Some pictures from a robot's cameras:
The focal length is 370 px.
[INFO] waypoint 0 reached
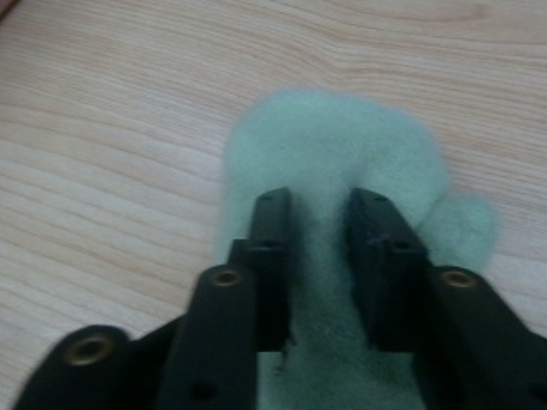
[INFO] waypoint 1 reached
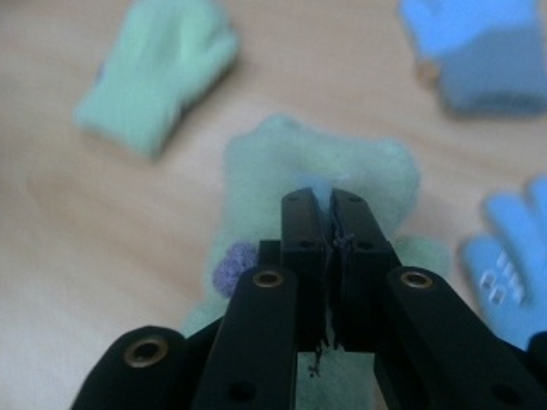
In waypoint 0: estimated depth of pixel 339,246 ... 8.6 cm
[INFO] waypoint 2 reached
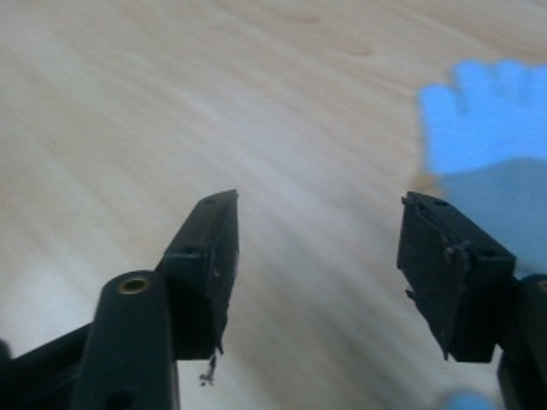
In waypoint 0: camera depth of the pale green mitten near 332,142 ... 9.3 cm
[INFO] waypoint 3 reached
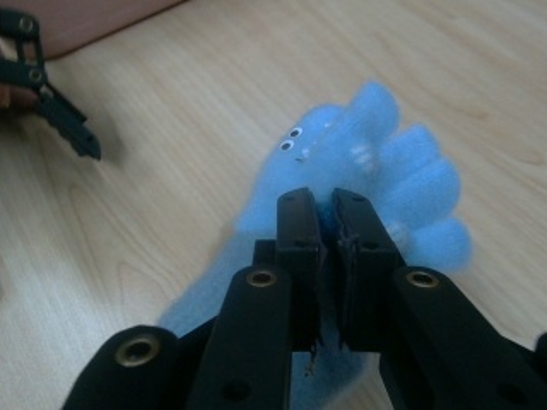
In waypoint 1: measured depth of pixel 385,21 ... 24.3 cm
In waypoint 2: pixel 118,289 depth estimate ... 6.8 cm
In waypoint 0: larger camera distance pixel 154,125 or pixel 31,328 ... pixel 154,125
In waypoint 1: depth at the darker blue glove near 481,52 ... 20.7 cm
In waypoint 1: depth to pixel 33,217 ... 20.0 cm
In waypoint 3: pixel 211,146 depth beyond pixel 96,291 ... 3.7 cm
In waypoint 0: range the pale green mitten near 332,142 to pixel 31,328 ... 11.1 cm
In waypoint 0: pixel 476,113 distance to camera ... 13.2 cm
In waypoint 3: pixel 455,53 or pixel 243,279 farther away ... pixel 455,53
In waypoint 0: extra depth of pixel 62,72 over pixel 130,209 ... 3.0 cm
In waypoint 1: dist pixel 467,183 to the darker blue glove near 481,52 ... 8.1 cm
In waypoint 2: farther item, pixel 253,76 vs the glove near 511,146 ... pixel 253,76
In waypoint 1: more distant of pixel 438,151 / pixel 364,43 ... pixel 364,43
